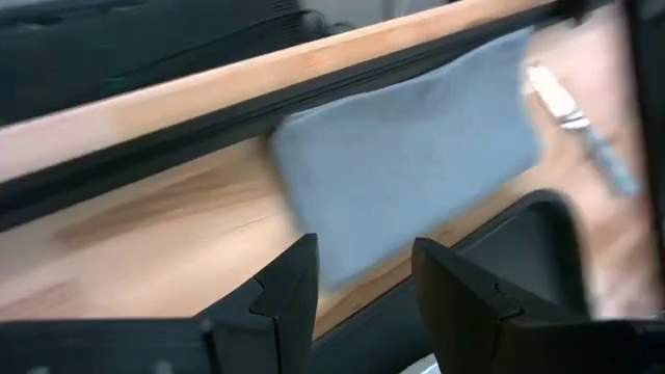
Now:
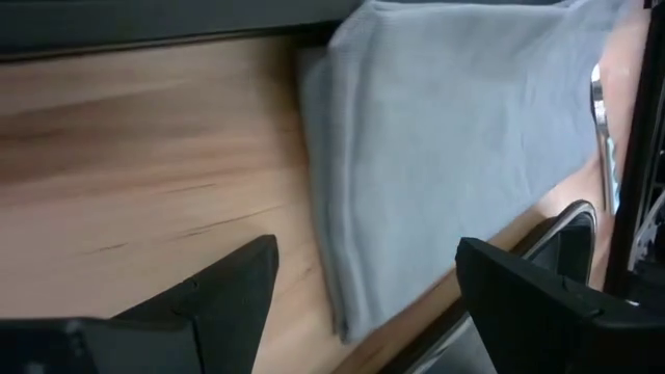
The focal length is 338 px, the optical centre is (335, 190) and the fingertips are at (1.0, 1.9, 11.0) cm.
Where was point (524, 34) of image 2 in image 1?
[415, 95]
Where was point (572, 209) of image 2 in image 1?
[528, 198]
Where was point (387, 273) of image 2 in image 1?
[345, 248]
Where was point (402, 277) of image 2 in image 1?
[360, 249]
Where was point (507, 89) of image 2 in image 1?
[425, 126]
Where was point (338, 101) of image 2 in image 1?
[283, 164]
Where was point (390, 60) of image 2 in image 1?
[308, 140]
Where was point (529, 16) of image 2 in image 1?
[405, 88]
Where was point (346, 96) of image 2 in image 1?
[287, 161]
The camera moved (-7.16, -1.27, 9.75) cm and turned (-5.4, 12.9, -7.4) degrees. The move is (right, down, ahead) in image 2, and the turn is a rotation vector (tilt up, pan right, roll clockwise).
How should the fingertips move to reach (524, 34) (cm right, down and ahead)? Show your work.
In image 1: (415, 95)
Lens distortion: small
Without the rotation = (415, 95) rotated by (5.4, -12.9, 7.4) degrees = (352, 70)
Disparity in x = 352 − 524 = -172 px
Pixels from centre = 352 − 335 = 17 px
Depth = (focal length × move right − pixels from centre × move ahead) / disparity = (338 × (-7.16) − 17 × 9.75) / (-172) = (-2420.08 − 165.75) / (-172) = -2585.83 / (-172) = 15.0 cm
Right of the camera ≈ 8.5 cm
Down from the camera ≈ -7.1 cm
Offset = (right, down, depth) − fingertips = (8.5, -7.1, 15.0) − (1.0, 1.9, 11.0) = (7.5, -9.0, 4.0) cm
Between the fingers? no
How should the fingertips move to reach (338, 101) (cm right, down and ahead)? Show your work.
In image 1: (283, 164)
Lens distortion: small
Without the rotation = (283, 164) rotated by (5.4, -12.9, 7.4) degrees = (206, 117)
Disparity in x = 206 − 338 = -132 px
Pixels from centre = 206 − 335 = -129 px
Depth = (focal length × move right − pixels from centre × move ahead) / disparity = (338 × (-7.16) − (-129) × 9.75) / (-132) = (-2420.08 − (-1257.75)) / (-132) = -1162.33 / (-132) = 8.8 cm
Right of the camera = (x − centre x) × depth / focal length = (338 − 335) × 8.8 / 338 = 0.1 cm
Down from the camera = (y − centre y) × depth / focal length = (101 − 190) × 8.8 / 338 = -2.3 cm
Offset = (right, down, depth) − fingertips = (0.1, -2.3, 8.8) − (1.0, 1.9, 11.0) = (-0.9, -4.2, -2.2) cm
Between the fingers? no
